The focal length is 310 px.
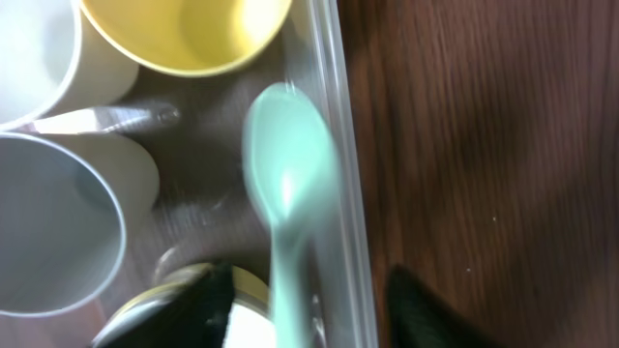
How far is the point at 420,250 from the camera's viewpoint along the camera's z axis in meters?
0.241

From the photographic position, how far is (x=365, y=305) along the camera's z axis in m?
0.244

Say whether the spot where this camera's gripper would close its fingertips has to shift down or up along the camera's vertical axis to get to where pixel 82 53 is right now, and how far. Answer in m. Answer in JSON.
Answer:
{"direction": "up", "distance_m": 0.079}

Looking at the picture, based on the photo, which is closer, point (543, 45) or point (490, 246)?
point (543, 45)

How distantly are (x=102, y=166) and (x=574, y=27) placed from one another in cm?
30.7

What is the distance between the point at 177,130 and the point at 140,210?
2.44 inches

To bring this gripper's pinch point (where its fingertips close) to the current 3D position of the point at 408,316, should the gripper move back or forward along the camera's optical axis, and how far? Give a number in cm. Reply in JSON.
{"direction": "back", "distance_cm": 2.0}

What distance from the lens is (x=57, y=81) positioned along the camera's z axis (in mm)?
181

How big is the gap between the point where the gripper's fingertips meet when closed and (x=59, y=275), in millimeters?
126

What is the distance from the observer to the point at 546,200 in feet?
0.805

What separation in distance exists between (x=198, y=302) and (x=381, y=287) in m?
0.203

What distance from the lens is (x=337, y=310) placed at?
24.0 cm

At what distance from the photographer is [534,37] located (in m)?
0.218

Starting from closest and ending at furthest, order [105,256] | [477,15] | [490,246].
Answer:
[105,256]
[477,15]
[490,246]

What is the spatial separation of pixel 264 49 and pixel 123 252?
0.461 feet

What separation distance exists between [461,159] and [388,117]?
66mm

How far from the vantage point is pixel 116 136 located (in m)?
0.190

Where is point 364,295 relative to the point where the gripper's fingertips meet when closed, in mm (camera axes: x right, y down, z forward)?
(44, 60, 147)

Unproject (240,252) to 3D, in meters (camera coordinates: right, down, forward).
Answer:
(-0.047, 0.057, 0.223)

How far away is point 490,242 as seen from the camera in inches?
9.73

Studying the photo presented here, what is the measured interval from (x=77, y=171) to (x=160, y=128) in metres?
0.054

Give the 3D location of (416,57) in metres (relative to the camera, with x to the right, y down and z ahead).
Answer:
(0.074, -0.078, 0.212)

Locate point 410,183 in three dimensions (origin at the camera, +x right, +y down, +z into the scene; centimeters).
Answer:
(7.6, 0.8, 22.9)

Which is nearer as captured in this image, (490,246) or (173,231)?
(173,231)

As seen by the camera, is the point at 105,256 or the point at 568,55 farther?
the point at 568,55

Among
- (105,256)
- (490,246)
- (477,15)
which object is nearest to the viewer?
(105,256)

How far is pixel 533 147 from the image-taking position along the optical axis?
235 millimetres
